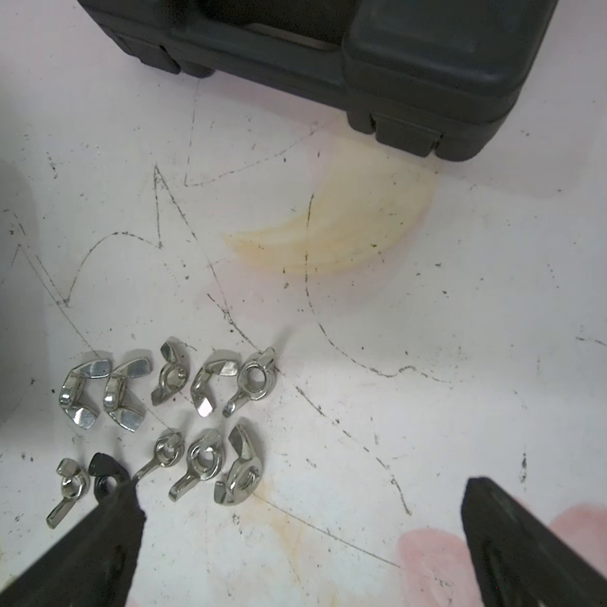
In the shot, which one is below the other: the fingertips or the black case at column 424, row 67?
the fingertips
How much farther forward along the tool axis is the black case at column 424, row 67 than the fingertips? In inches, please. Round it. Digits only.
4
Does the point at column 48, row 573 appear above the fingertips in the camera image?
no
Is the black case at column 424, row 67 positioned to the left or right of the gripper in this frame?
right
